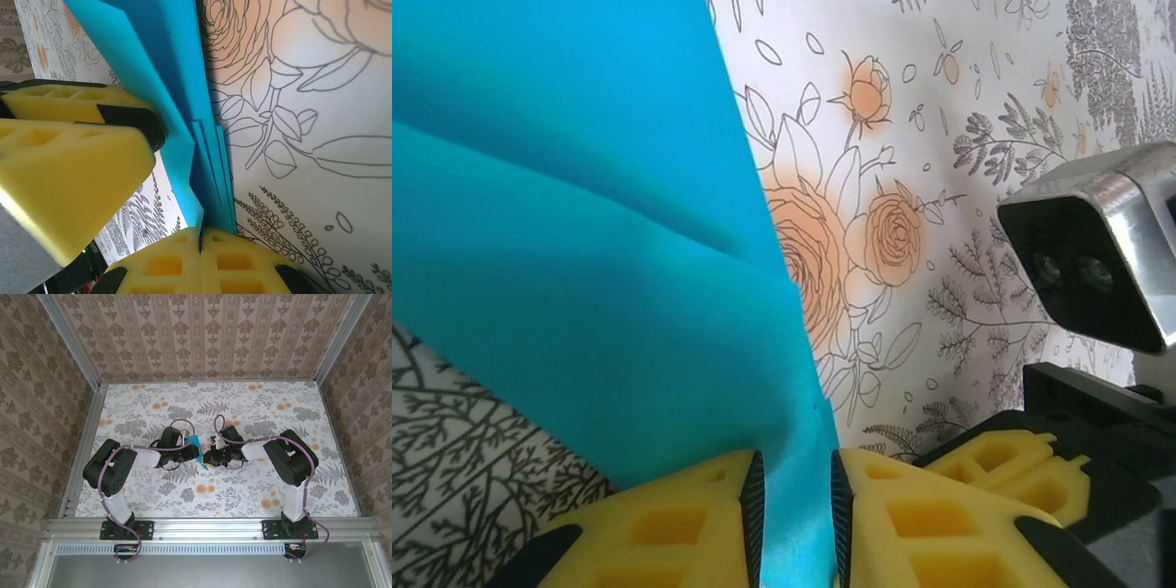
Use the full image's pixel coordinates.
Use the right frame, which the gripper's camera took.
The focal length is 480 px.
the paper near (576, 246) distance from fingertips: 2.3 in
